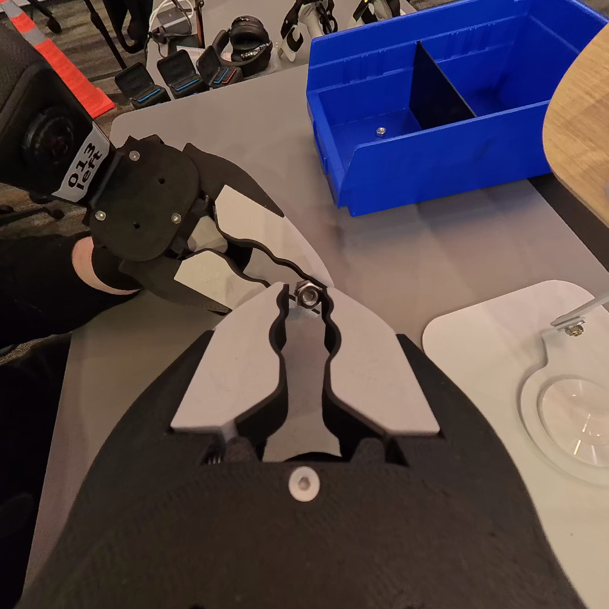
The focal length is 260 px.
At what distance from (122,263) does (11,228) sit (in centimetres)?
219.6

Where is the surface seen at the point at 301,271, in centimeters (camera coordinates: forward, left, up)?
(16.2, 0.2, 2.1)

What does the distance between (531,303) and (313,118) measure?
333 mm

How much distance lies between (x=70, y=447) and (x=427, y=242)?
1.393 feet

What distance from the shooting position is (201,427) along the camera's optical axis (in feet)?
0.21

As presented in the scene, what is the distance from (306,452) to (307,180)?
0.33 metres

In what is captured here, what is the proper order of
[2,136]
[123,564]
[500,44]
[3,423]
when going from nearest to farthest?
[123,564] < [2,136] < [3,423] < [500,44]

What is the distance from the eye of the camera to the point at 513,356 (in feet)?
0.76

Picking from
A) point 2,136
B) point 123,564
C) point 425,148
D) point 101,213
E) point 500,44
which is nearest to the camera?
point 123,564

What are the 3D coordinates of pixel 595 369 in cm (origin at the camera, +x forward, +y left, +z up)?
(21.7, -24.5, -5.4)

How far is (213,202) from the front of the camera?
0.541 feet

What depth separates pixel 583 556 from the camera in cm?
17.4

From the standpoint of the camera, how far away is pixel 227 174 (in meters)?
0.16

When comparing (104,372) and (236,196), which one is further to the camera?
(104,372)

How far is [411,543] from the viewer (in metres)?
0.04

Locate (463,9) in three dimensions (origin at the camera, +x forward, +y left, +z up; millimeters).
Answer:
(310, -193, 358)

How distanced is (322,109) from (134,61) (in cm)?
301.5

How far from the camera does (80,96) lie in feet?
6.12

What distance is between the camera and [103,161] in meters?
0.14

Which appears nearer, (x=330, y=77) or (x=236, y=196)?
(x=236, y=196)

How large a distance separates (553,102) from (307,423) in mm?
261

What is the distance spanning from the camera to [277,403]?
7.1 cm

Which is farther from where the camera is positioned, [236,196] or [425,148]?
[425,148]
